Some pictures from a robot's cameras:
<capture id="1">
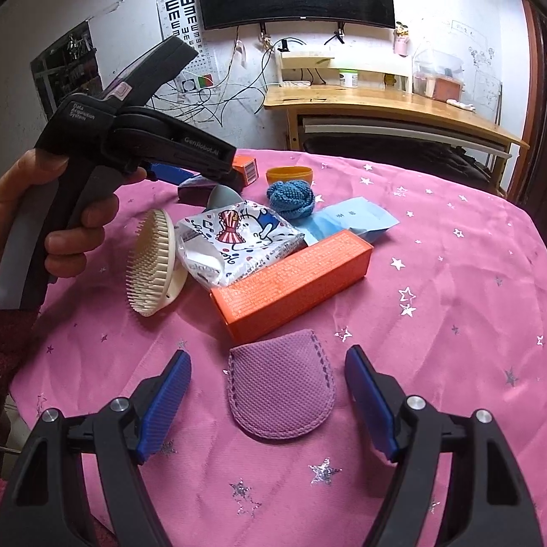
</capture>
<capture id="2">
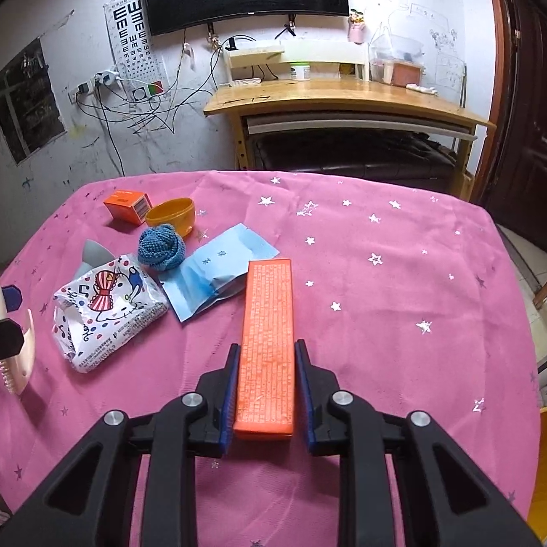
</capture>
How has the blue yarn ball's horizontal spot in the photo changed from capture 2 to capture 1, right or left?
Right
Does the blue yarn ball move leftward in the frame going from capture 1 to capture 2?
Yes
